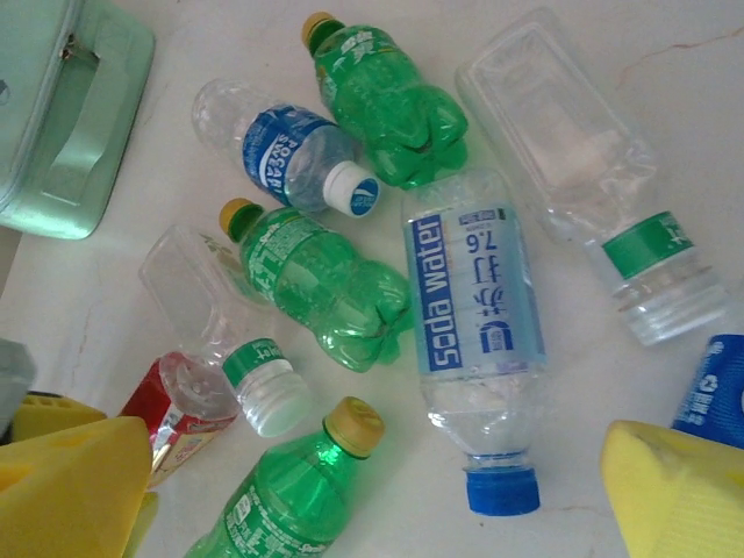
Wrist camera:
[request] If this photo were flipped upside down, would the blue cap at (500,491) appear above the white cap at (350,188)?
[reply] Yes.
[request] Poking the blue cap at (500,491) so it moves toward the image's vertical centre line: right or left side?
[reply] Right.
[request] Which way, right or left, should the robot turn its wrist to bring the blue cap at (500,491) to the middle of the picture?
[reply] Right.
